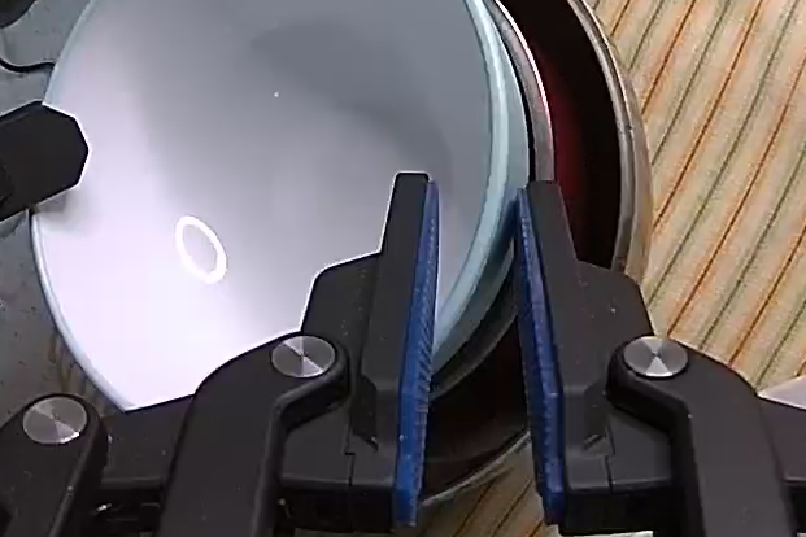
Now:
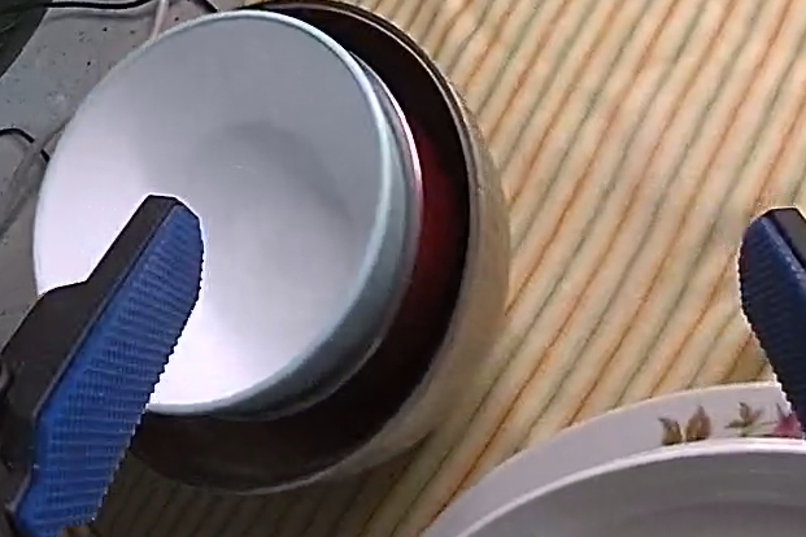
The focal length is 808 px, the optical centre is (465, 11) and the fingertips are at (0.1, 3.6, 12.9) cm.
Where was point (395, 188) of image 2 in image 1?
[512, 105]
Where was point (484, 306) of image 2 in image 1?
[636, 248]
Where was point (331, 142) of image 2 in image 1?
[417, 43]
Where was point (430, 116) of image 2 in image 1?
[545, 17]
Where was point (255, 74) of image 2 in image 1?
out of view
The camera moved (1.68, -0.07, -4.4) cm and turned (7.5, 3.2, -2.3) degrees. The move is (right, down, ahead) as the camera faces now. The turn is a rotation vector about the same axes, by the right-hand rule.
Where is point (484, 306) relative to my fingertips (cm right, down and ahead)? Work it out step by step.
Same point in image 1: (636, 248)
Lens distortion: small
With the camera's turn undone = (636, 248) rotated by (-7.5, -3.2, 2.3) degrees = (584, 371)
Disparity in x = 584 - 484 = 100 px
Pixels from centre = 584 - 465 = 119 px
Depth = (focal length * move right - pixels from centre * move ahead) / disparity = (808 * 1.68 - 119 * (-4.4)) / 100 = (1357.44 - (-523.6)) / 100 = 1881.04 / 100 = 18.8 cm
Right of the camera: about 0.5 cm
Down from the camera: about 7.2 cm
Offset = (right, down, depth) - fingertips = (0.5, 7.2, 18.8) - (0.1, 3.6, 12.9) = (0.4, 3.6, 5.9) cm
Would closing now pinch that exact spot? no
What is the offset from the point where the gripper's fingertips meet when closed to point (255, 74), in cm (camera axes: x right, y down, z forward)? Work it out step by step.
Same point in image 1: out of view, so can't triangulate
Depth: about 20.2 cm
Right of the camera: about -5.4 cm
Down from the camera: about 1.6 cm
Offset = (right, down, depth) - fingertips = (-5.4, 1.6, 20.2) - (0.1, 3.6, 12.9) = (-5.5, -2.0, 7.3) cm
Would closing now pinch that exact spot? no
